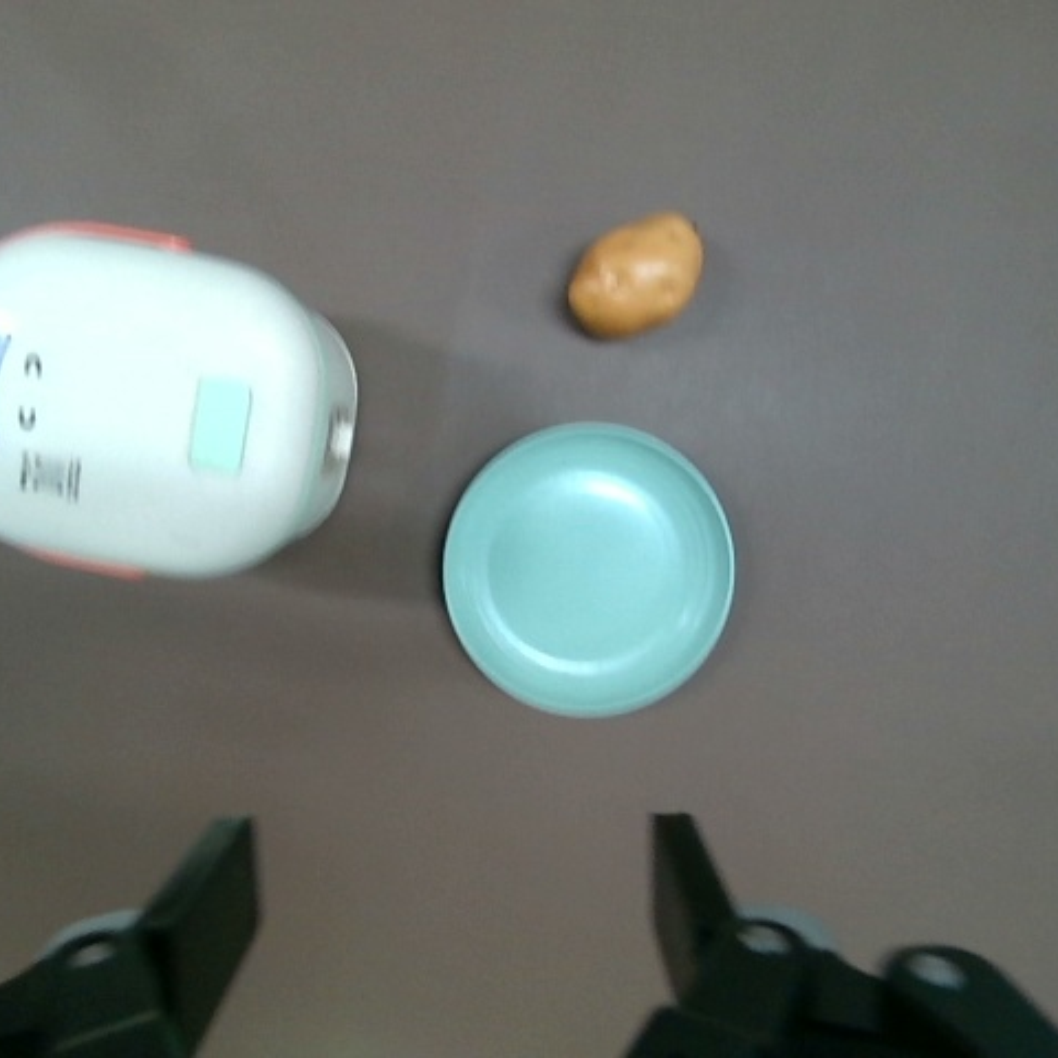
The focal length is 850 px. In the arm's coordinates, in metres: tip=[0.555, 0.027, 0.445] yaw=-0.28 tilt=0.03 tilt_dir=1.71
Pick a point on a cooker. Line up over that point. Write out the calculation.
Cooker: at (131, 408)
Going straight down, the gripper lands at: (510, 541)
Error right in the picture ≈ -0.177 m
Error up in the picture ≈ 0.088 m
Picture right, in the arm's axes = (cos(yaw), sin(yaw)) = (cos(-0.28), sin(-0.28)) = (0.961, -0.276)
Picture up, in the arm's axes = (-sin(yaw), cos(yaw)) = (0.276, 0.961)
Move = error right * picture right + error up * picture up = -0.177 * (0.961, -0.276) + 0.088 * (0.276, 0.961) = (-0.146, 0.133) m
New position = tip + move = (0.555, 0.027) + (-0.146, 0.133) = (0.409, 0.160) m
Distance to move = sqrt((-0.146)^2 + 0.133^2) = 0.197 m
Lined up already (within 0.02 m)? 0.197 >= 0.02, so no
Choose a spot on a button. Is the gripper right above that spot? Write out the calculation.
Button: at (217, 422)
Going straight down, the gripper lands at: (510, 541)
Error right in the picture ≈ -0.137 m
Error up in the picture ≈ 0.081 m
Picture right, in the arm's axes = (cos(yaw), sin(yaw)) = (cos(-0.28), sin(-0.28)) = (0.961, -0.276)
Picture up, in the arm's axes = (-sin(yaw), cos(yaw)) = (0.276, 0.961)
Move = error right * picture right + error up * picture up = -0.137 * (0.961, -0.276) + 0.081 * (0.276, 0.961) = (-0.109, 0.116) m
New position = tip + move = (0.555, 0.027) + (-0.109, 0.116) = (0.446, 0.143) m
Distance to move = sqrt((-0.109)^2 + 0.116^2) = 0.159 m
Lined up (within 0.02 m)? 0.159 >= 0.02, so no
